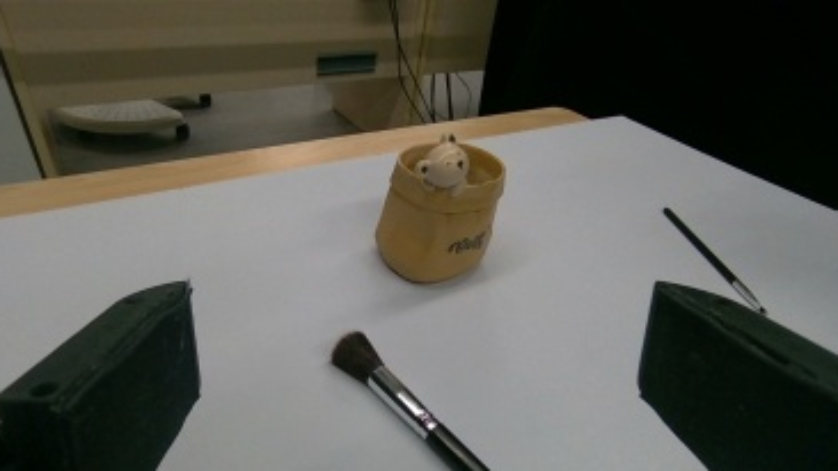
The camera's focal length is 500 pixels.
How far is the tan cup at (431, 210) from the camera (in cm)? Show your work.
Actual span ≈ 7.5 cm
Edge pixels: (387, 198), (491, 227)
Span in the image = √((491 − 387)² + (227 − 198)²) = 108 px
Depth = focal length × actual span ÷ span in the image = 500 × 7.5 ÷ 108 = 34.7 cm
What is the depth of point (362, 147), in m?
0.57
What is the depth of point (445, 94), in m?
1.99
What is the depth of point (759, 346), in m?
0.07
